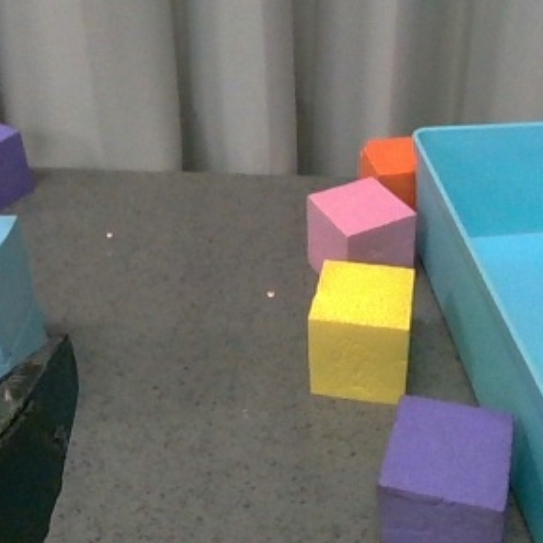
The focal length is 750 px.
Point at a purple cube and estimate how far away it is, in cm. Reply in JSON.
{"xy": [446, 487], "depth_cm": 34.0}
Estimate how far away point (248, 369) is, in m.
0.491
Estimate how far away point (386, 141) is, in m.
0.648
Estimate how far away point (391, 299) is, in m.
0.448
